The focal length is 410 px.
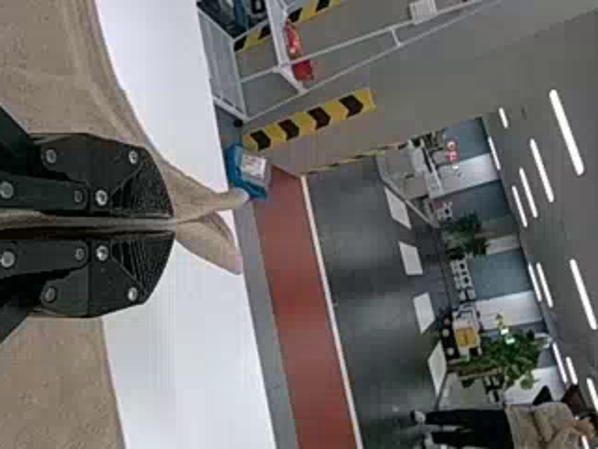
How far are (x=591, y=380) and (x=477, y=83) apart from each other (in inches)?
364.55

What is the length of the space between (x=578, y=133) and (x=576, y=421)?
346.7cm

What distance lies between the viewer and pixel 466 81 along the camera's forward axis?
6.972 ft

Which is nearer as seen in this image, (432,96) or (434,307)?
(432,96)

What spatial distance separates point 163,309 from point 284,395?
1.994 metres

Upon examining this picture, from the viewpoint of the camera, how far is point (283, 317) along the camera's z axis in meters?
2.422

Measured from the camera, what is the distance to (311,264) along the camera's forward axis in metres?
3.042

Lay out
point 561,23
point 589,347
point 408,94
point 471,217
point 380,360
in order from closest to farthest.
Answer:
point 561,23 < point 408,94 < point 380,360 < point 589,347 < point 471,217

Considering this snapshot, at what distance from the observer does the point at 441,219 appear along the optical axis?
41.615 ft

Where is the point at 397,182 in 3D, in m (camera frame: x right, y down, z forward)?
(1.909, -0.817, 7.846)

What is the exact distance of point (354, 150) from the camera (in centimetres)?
279.4

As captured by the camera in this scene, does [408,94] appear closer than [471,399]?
Yes

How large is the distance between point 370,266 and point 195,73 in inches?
166.68

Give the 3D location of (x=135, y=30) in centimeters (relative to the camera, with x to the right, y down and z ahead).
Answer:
(-18.5, -21.9, 45.9)

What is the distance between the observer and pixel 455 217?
12.527 meters

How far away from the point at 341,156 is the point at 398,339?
116.10 inches

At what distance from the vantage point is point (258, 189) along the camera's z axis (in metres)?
2.308

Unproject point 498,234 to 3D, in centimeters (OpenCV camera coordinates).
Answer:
(604.3, 31.3, 1213.3)

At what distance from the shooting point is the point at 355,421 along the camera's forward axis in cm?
301.2

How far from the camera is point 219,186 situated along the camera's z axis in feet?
1.710

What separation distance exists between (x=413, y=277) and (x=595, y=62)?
17.042 feet

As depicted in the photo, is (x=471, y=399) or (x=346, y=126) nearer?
(x=346, y=126)

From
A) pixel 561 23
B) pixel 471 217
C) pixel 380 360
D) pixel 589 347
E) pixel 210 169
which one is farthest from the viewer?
pixel 471 217
